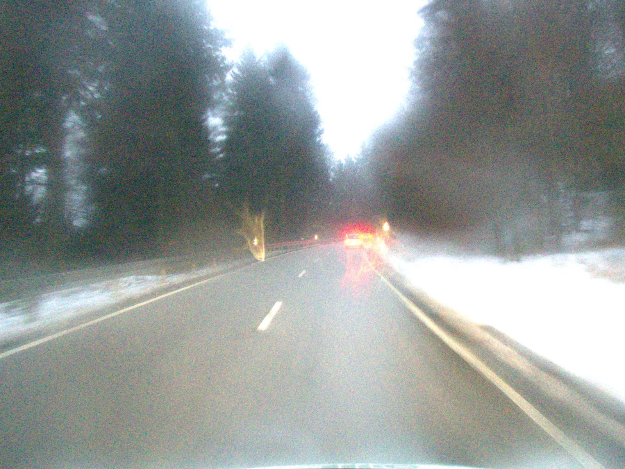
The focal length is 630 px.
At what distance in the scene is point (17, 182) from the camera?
64.4ft

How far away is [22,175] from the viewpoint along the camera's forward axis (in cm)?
1926

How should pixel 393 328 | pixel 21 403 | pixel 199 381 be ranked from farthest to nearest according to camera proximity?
1. pixel 393 328
2. pixel 199 381
3. pixel 21 403

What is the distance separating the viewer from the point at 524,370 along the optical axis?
7322 millimetres

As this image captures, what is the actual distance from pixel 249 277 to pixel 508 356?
14.6 metres

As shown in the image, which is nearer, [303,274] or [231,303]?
[231,303]

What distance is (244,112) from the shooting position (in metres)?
39.5

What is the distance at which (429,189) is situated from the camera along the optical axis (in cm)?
5046

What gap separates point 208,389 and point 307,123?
55501 millimetres

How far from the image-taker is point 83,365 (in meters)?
7.53

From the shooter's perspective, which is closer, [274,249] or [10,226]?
[10,226]

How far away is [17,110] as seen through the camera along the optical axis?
19158 millimetres

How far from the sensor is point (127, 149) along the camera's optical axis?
2868 centimetres

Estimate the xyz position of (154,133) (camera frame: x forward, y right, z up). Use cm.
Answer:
(3055, -756, 463)

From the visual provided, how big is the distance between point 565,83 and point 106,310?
1875 cm

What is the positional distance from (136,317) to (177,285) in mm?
6062

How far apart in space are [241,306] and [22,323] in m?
4.17

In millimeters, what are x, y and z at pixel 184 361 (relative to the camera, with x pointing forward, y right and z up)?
(7584, -1514, -1438)

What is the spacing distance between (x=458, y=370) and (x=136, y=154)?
24.5 m

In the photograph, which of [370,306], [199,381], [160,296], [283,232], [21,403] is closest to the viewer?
[21,403]

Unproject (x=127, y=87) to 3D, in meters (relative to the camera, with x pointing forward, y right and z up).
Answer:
(27.95, -8.09, 6.14)

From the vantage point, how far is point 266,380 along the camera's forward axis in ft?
22.0
